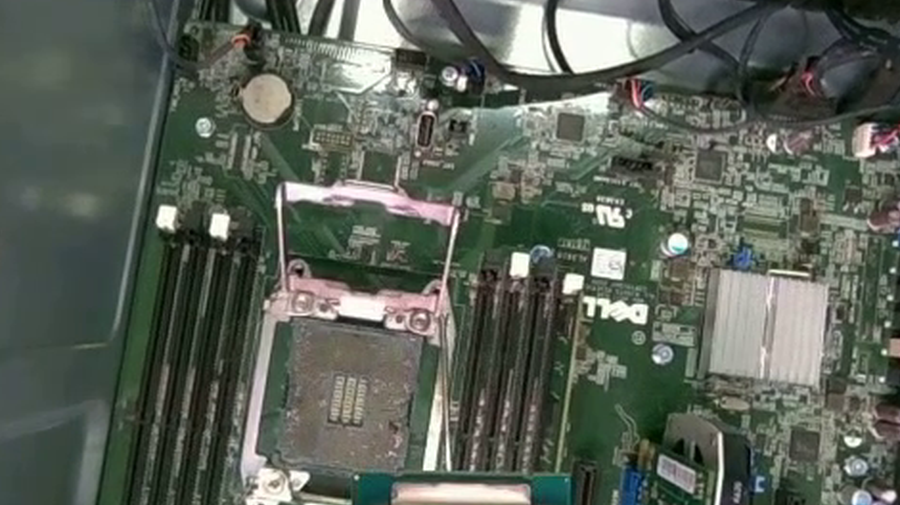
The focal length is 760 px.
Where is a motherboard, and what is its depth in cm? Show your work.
Pixel: (408, 266)
Edge pixels: (132, 320), (899, 420)
Size in the image = √((899 - 132)² + (420 - 320)²) = 773 px
Real size ≈ 30.4 cm
Distance = focal length · real size / size in the image = 760 · 30.4 / 773 = 29.9 cm
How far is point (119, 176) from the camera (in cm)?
27.7
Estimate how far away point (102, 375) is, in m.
0.287
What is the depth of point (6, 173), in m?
0.203
